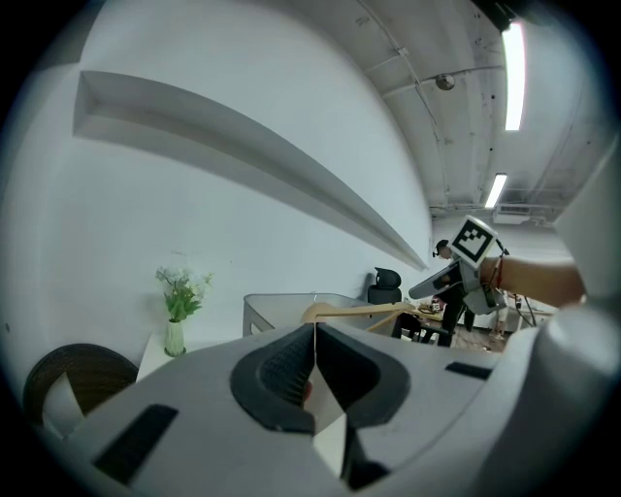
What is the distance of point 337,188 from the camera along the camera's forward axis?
2.415ft

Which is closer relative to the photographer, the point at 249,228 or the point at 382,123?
the point at 249,228

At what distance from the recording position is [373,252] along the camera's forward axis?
1.288 m

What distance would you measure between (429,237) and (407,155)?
2.616 metres

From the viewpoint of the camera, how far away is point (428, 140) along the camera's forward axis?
1.682 meters

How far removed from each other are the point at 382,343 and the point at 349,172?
0.797 metres

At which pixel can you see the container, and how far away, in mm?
(276, 311), 363 mm

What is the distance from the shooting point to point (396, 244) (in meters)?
1.683

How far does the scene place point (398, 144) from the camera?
1474 mm

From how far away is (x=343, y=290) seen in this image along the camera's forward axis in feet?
3.187

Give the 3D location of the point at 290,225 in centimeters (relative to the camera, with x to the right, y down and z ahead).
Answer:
(-9.6, -10.9, 67.6)

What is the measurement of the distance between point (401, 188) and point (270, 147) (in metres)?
1.494

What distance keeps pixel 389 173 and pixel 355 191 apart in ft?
2.378

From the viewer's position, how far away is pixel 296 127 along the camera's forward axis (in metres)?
0.469

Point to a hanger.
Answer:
(357,311)

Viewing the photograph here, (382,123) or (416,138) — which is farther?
(416,138)

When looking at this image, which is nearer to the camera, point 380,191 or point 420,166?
point 380,191

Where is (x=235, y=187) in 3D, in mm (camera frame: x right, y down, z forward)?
(-289, -234, 500)

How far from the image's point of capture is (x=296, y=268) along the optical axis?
2.297 ft
